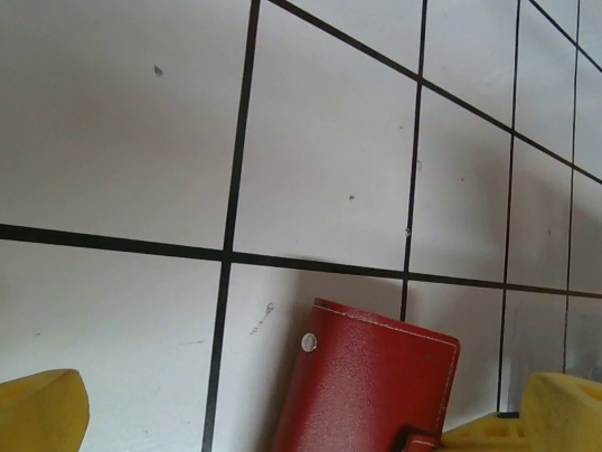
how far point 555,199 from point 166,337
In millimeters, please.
305 mm.

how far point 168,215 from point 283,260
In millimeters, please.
49 mm.

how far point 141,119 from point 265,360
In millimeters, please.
95 mm.

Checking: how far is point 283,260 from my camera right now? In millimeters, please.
171 mm.

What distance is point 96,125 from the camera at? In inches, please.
5.1 in.

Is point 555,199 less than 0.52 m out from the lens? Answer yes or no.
Yes.

